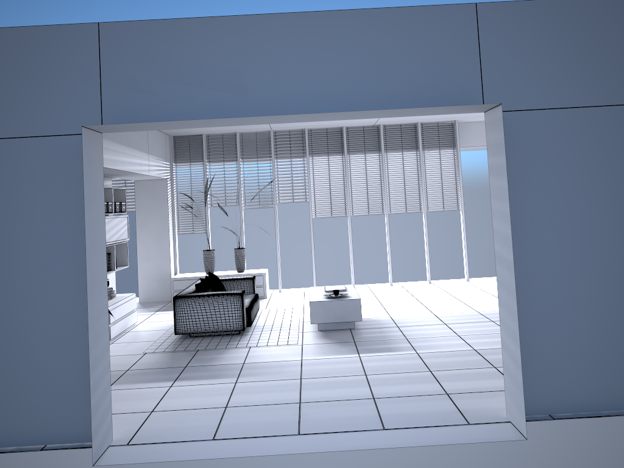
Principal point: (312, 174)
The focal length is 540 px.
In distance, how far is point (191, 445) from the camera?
372 cm

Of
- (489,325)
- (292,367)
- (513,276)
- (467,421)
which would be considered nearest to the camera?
(513,276)

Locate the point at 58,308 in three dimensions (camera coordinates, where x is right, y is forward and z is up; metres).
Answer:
(-1.84, 3.89, -0.97)

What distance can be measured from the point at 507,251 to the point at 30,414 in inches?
140

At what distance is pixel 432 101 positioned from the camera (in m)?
4.00

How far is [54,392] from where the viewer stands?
3.86 m

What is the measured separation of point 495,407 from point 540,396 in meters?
0.36

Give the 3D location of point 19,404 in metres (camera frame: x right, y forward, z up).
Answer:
(-2.10, 3.85, -1.66)

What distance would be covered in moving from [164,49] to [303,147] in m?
6.39

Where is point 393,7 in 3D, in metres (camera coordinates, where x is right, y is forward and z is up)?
(0.62, 4.04, 1.25)

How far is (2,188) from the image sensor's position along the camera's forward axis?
3937 mm

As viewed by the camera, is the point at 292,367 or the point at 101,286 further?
the point at 292,367

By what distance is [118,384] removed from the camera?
5.11 metres

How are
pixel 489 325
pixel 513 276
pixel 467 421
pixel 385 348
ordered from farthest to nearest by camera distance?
pixel 489 325 > pixel 385 348 > pixel 467 421 > pixel 513 276

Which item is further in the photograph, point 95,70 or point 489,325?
point 489,325

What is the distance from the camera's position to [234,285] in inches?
321

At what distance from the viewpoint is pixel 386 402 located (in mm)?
4290

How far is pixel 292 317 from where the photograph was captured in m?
7.73

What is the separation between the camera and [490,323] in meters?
6.70

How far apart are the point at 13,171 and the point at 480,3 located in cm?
369

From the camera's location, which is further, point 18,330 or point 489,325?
point 489,325

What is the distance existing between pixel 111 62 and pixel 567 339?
3.92m

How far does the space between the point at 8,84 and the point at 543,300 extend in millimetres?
4252
